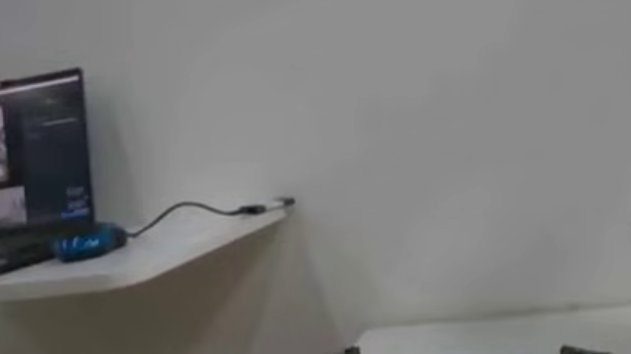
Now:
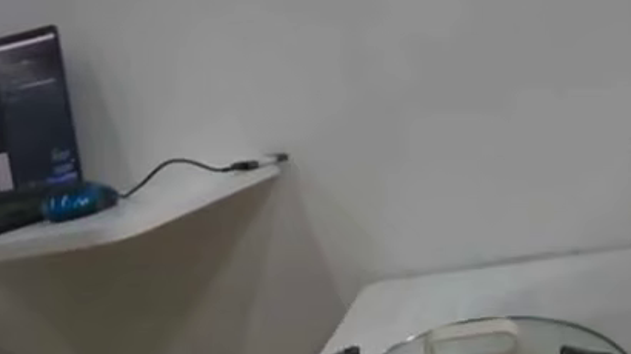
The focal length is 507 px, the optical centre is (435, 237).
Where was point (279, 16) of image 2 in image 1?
[294, 67]
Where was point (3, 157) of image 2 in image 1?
[20, 191]
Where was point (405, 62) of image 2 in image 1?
[413, 116]
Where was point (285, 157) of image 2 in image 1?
[292, 201]
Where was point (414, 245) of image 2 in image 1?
[415, 293]
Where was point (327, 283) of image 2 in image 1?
[326, 327]
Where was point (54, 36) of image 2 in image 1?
[79, 78]
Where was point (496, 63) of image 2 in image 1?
[501, 121]
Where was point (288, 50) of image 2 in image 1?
[301, 99]
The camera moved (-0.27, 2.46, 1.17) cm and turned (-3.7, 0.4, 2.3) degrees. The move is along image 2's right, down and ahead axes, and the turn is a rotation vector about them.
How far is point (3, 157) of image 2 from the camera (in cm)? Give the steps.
Match in image 1: (20, 191)
Lens distortion: too large to triangulate
Estimated depth ~ 76.7 cm
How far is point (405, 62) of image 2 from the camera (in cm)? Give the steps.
Match in image 1: (413, 116)
Lens distortion: small
With the camera's turn undone = (413, 116) rotated by (3.7, -0.4, -2.3) degrees = (403, 82)
Shift in y = 82 - 62 = 20 px
Pixels from centre = 82 - 237 = -155 px
Depth = (focal length * move down - pixels from centre * move ahead) / shift = (507 * 2.46 - (-155) * 1.17) / 20 = (1247.22 - (-181.35)) / 20 = 1428.57 / 20 = 71.4 cm
